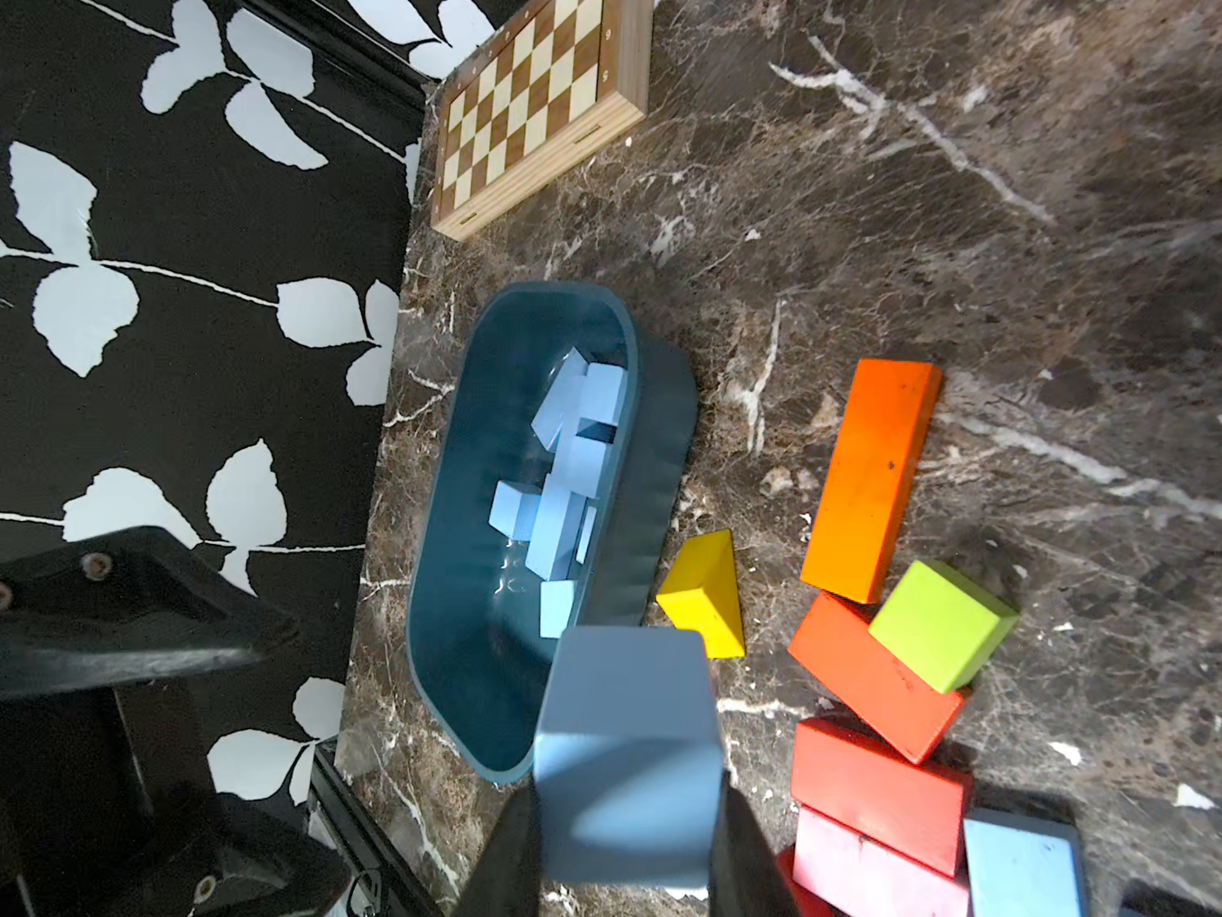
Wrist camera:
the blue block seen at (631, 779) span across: 3.0 centimetres
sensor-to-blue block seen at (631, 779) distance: 8.9 centimetres
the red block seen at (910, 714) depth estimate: 19.9 centimetres
